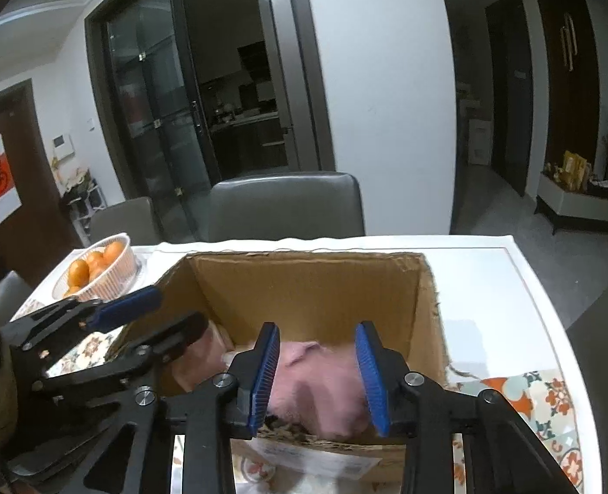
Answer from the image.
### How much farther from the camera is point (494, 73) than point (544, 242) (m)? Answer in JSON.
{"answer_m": 0.61}

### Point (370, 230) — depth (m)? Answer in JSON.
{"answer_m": 1.42}

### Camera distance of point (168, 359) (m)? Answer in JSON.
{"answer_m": 0.11}

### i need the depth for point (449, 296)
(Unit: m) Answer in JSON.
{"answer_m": 0.33}

